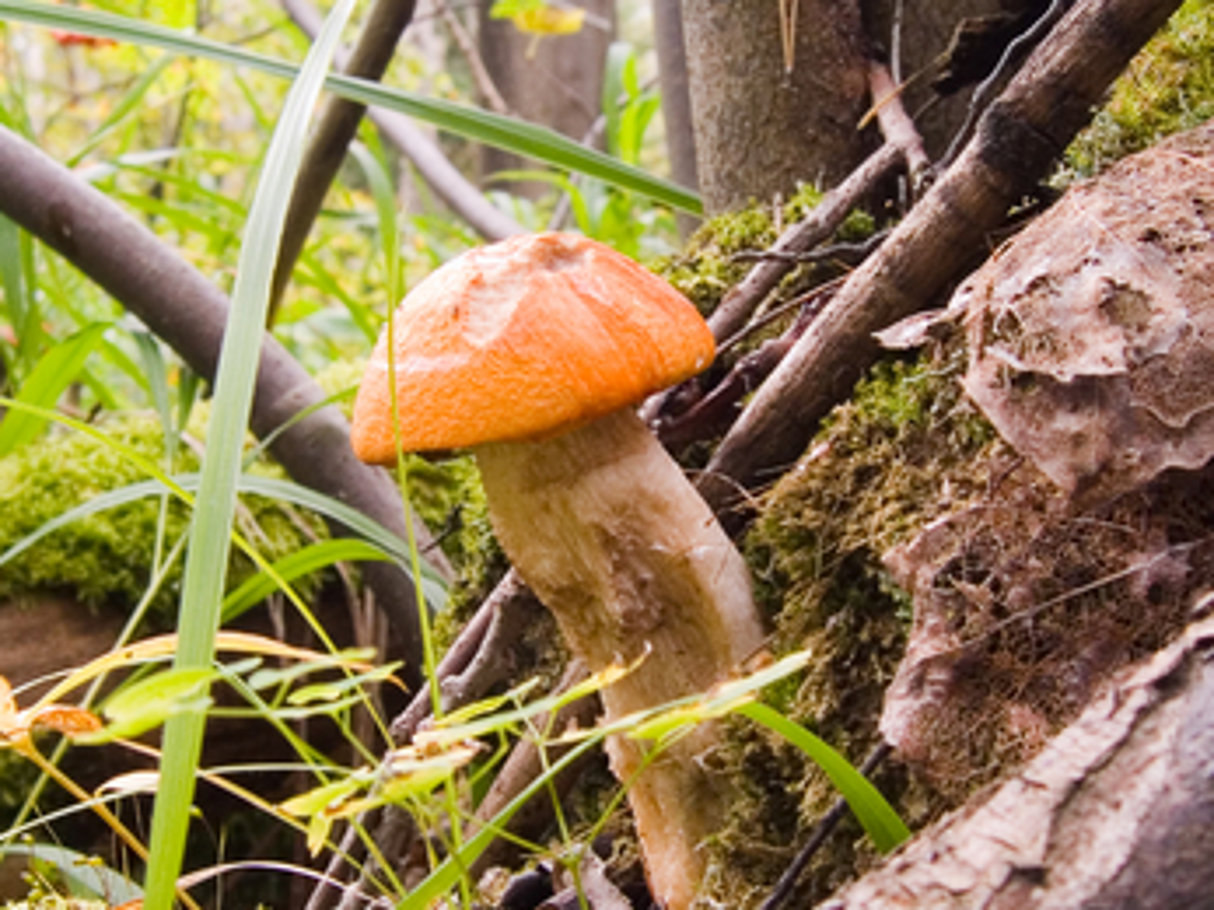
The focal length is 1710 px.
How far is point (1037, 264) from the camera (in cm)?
33.1
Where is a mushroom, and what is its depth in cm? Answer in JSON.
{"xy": [586, 488], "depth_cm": 37.5}
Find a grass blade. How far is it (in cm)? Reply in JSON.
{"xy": [225, 460], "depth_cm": 27.2}
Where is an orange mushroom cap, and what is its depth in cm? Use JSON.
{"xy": [523, 348], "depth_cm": 33.8}
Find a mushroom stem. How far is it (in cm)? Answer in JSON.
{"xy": [631, 614], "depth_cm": 37.9}
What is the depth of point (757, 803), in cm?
37.1
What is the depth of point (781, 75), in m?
0.46
